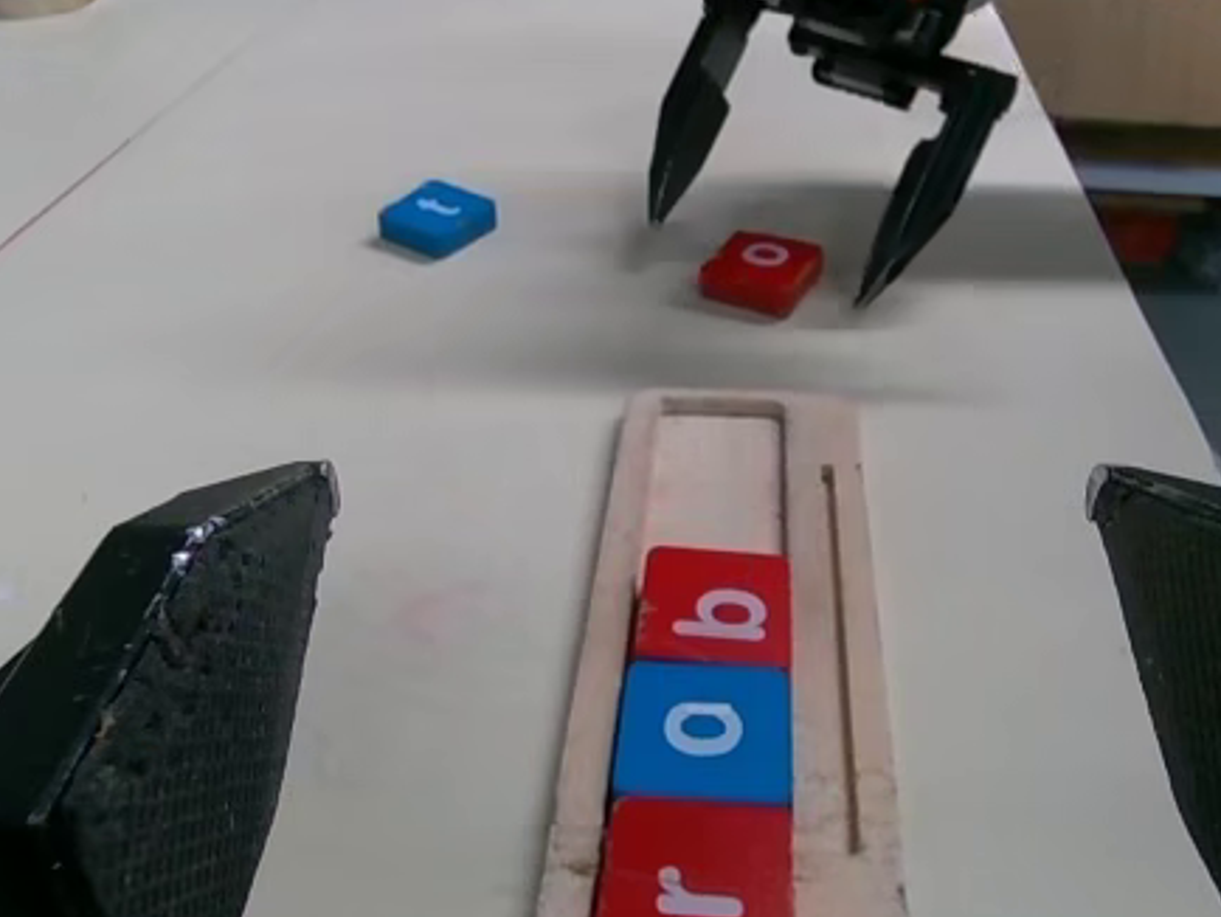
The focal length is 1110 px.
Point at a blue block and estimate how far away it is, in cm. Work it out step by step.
Pixel: (704, 727)
Edges: (621, 726), (792, 738)
Span in pixels = sqrt((792 - 621)^2 + (738 - 726)^2) = 171 px
Physical span ≈ 3.1 cm
Distance = focal length * physical span / span in pixels = 1110 * 3.1 / 171 = 20.1 cm
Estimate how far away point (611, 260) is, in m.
0.38
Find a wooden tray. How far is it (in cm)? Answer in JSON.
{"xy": [721, 468], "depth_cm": 28.4}
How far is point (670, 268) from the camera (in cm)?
37.2
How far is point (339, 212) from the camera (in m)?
0.41
